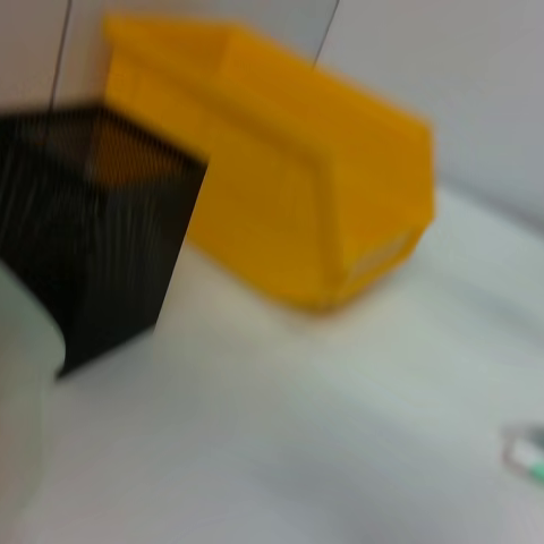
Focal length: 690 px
Input: I'd like the real length of the yellow bin, please.
Output: 241 mm
Input: The yellow bin and the pen holder at pixel (85,197): which is further from the camera?
Output: the yellow bin
